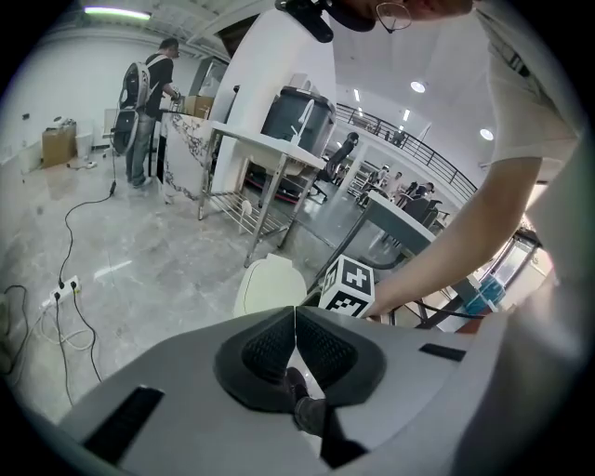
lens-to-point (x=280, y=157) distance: 0.64 metres
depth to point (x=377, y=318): 0.22 metres
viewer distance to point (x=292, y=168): 0.80 metres
